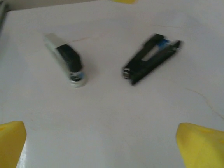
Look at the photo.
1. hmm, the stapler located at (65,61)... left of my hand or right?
left
